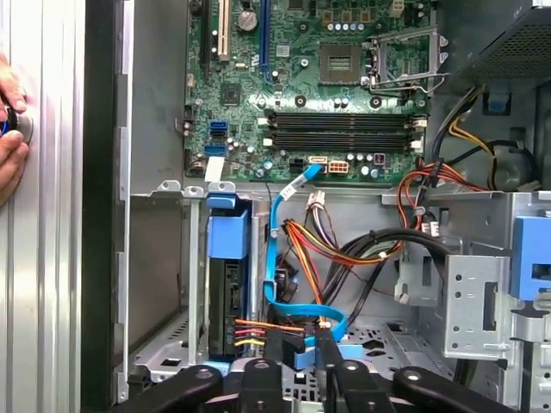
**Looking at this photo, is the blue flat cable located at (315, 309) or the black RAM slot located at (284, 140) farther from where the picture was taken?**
the black RAM slot

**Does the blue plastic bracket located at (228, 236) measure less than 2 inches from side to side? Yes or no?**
yes

